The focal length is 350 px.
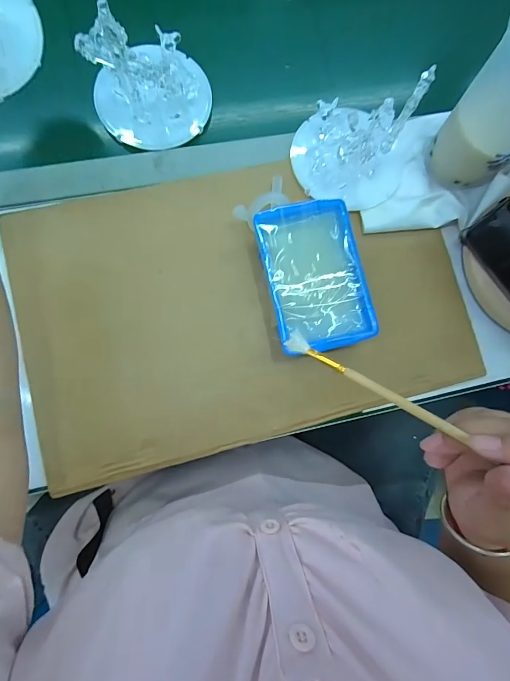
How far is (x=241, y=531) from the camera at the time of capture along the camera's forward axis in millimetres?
258

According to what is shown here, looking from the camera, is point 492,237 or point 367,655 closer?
point 367,655

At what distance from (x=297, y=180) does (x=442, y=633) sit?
408 mm

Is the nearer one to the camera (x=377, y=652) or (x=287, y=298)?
(x=377, y=652)

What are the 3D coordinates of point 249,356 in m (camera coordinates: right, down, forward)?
(-0.006, 0.017, 0.383)

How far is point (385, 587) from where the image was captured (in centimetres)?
22.9

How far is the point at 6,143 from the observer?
44.0 cm

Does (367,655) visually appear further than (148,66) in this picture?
No

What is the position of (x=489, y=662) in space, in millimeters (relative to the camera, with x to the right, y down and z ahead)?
(132, 181, 198)

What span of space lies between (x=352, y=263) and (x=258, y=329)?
0.396 ft

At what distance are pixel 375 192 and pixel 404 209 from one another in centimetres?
3.8

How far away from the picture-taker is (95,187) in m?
0.39

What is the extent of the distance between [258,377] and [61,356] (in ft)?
0.67

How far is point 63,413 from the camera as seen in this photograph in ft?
1.15

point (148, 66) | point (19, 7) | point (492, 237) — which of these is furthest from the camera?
point (492, 237)

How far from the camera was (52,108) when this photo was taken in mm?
463

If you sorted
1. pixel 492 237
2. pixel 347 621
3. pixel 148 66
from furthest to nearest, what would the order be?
pixel 492 237 > pixel 148 66 > pixel 347 621

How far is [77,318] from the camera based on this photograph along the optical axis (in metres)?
0.36

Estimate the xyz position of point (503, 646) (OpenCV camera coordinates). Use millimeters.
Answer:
(146, 180, 207)

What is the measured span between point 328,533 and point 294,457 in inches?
7.73

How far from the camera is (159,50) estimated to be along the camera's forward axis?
376mm

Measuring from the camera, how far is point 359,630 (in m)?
0.21
